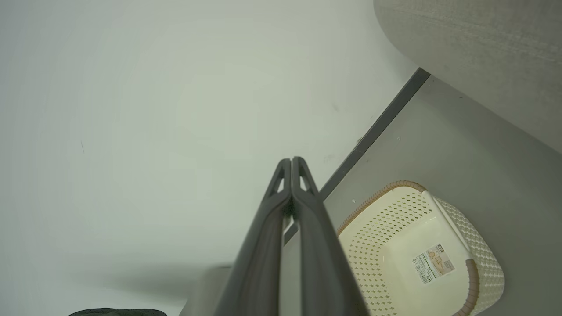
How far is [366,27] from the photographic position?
0.484 meters

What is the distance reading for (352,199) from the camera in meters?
0.708

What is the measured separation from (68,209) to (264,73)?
76.2 centimetres

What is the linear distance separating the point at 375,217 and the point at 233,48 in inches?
19.94

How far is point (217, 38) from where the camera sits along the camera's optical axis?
0.469 metres

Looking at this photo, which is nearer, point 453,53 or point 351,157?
point 453,53

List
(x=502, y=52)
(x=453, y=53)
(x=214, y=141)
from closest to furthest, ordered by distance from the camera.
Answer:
1. (x=502, y=52)
2. (x=453, y=53)
3. (x=214, y=141)

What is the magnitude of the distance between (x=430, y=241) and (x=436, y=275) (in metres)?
0.065

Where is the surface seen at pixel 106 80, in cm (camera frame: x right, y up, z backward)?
(-40.8, 17.5, -49.5)

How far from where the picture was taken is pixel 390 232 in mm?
529

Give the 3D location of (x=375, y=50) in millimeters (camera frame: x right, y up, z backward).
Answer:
(230, 255, -521)

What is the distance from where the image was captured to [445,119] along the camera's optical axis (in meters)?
0.490

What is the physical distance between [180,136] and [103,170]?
0.851 feet

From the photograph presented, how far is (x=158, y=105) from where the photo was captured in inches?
22.19

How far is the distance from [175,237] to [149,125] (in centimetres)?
49.7

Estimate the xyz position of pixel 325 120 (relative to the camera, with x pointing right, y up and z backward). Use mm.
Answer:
(135, 105, -655)

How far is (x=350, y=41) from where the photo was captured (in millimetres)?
502

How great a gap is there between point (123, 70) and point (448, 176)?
2.494 feet

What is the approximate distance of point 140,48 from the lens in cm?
46.0

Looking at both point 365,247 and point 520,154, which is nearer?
point 520,154

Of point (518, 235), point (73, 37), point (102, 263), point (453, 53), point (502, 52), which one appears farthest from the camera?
point (102, 263)

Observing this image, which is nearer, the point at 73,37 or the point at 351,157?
the point at 73,37

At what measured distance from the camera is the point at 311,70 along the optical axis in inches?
21.35
